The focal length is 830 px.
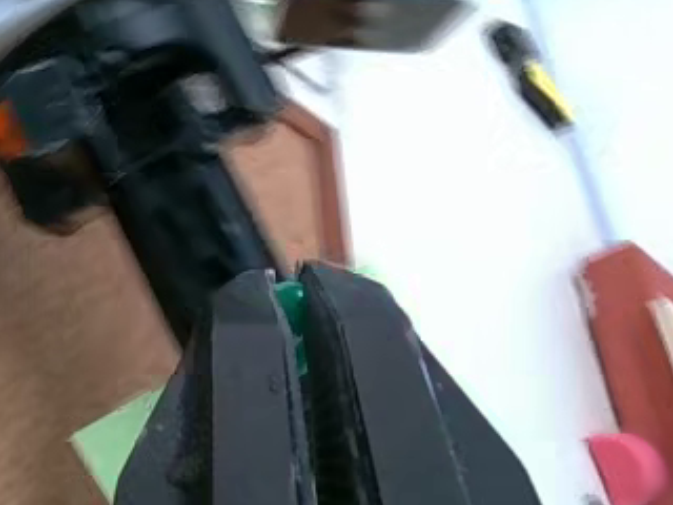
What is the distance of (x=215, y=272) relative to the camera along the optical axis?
0.167m

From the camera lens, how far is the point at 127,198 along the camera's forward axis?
0.168 metres

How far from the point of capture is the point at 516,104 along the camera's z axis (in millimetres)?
767

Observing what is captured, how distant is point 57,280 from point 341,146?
0.244 meters

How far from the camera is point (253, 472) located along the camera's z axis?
0.213 ft

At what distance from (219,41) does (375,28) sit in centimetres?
4.1

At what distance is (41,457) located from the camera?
0.692 ft

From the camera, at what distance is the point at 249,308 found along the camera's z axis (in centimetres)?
8.3

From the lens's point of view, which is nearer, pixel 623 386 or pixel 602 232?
pixel 623 386

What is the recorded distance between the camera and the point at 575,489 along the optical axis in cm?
50.3

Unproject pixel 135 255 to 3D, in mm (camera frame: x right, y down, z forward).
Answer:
(-43, 1, 174)

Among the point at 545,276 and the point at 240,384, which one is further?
the point at 545,276

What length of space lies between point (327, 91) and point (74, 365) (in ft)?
0.920

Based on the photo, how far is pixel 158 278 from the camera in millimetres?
170

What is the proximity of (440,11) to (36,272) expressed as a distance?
13.6 cm

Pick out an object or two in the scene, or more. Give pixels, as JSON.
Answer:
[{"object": "tiny dark green plastic-headed pushpin", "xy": [289, 310]}]

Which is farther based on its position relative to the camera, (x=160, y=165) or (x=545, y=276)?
(x=545, y=276)

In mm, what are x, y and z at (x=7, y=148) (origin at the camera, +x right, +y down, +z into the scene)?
(-67, -21, 161)
